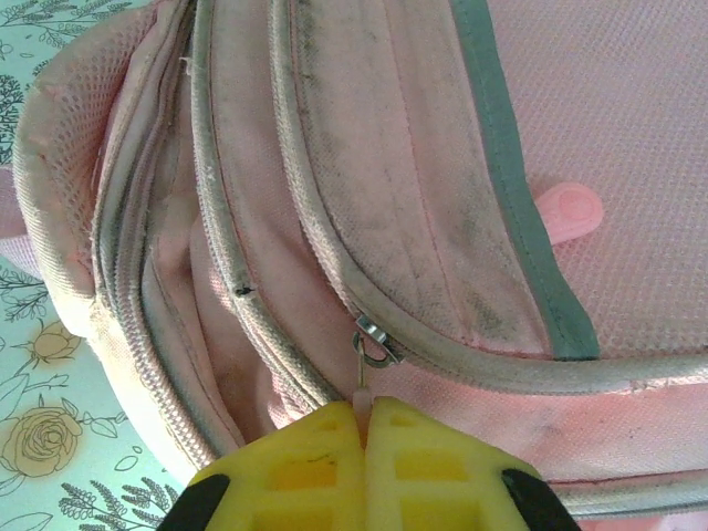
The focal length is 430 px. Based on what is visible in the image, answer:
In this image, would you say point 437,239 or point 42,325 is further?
point 42,325

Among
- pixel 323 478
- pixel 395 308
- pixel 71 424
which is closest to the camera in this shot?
pixel 323 478

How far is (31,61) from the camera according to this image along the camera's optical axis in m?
0.221

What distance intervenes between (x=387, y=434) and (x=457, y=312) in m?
0.034

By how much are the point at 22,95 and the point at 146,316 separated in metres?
0.186

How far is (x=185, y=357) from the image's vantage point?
0.354ft

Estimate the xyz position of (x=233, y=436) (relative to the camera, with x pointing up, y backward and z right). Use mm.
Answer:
(-43, -109, -32)

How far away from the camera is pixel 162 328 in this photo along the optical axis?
4.20 inches

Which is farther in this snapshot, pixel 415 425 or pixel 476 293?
pixel 476 293

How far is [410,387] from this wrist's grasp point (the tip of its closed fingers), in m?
0.016

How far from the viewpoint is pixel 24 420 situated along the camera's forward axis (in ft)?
0.564

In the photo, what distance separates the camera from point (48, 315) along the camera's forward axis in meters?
0.185

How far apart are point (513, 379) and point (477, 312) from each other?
0.054 feet

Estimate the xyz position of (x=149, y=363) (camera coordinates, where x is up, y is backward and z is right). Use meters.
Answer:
(-0.024, -0.105, -0.051)

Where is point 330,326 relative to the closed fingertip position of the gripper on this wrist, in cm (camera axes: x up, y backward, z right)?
(2.0, -0.7, -0.8)

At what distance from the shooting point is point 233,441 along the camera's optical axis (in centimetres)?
10.8

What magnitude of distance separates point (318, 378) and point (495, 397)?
4.4 centimetres

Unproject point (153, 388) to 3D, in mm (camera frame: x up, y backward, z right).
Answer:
(-30, -106, -51)

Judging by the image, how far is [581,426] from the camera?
10.8cm

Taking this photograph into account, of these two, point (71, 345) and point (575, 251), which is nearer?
point (575, 251)

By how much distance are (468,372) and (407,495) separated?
39mm

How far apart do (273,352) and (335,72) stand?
7.0cm

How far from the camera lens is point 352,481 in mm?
62

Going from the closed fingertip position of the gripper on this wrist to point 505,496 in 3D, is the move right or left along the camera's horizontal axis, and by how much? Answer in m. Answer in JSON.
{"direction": "right", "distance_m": 0.018}

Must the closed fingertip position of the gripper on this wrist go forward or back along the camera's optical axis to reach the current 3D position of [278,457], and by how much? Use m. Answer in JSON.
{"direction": "back", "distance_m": 0.024}

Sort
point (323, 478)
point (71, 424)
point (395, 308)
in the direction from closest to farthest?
1. point (323, 478)
2. point (395, 308)
3. point (71, 424)

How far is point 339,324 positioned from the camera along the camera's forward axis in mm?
101
